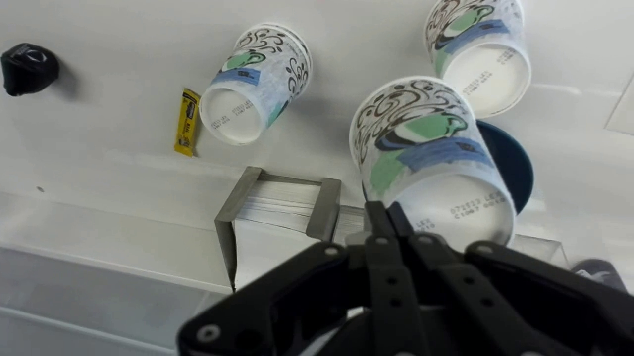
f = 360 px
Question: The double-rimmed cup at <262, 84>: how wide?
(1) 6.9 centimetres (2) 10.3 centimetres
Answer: 1

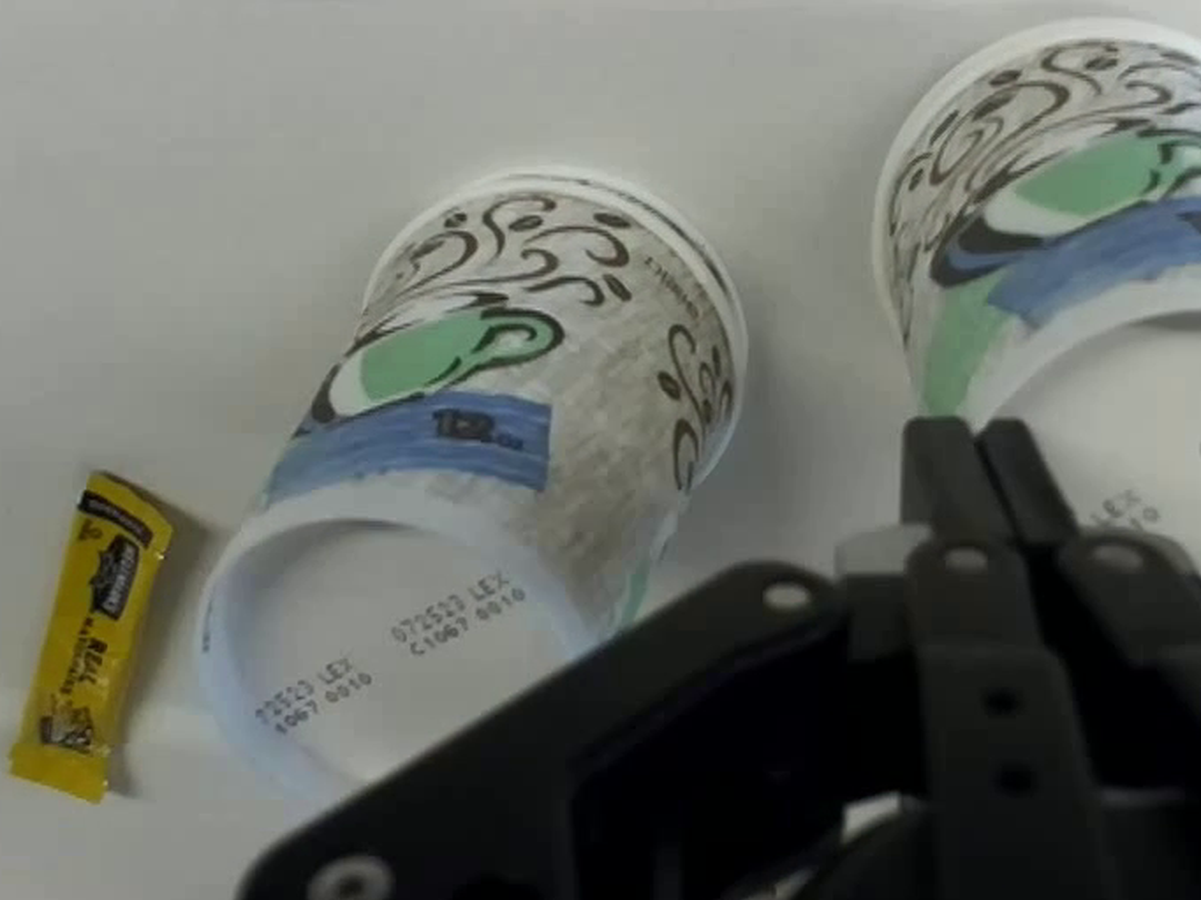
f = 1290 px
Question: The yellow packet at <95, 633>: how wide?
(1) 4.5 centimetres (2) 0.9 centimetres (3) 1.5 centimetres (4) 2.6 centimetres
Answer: 4

